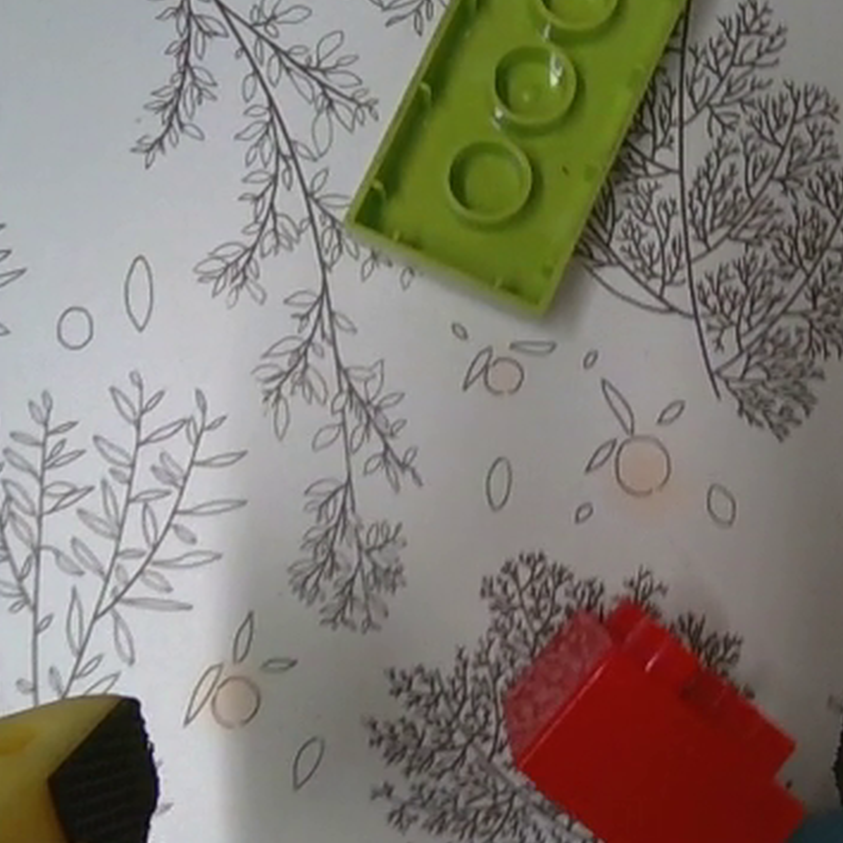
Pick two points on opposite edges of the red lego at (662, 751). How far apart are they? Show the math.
True size ≈ 2.6 cm
Edge pixels: (591, 832), (723, 682)
Apparent size = √((723 − 591)² + (832 − 682)²) = 200 px
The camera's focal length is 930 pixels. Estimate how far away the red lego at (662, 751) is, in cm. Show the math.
Distance = focal length × true size ÷ apparent size = 930 × 2.6 ÷ 200 = 12.1 cm
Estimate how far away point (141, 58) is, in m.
0.147
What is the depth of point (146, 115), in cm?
14.6
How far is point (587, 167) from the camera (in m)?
0.138
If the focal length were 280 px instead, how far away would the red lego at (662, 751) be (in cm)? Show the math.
Distance = focal length × true size ÷ apparent size = 280 × 2.6 ÷ 200 = 3.6 cm
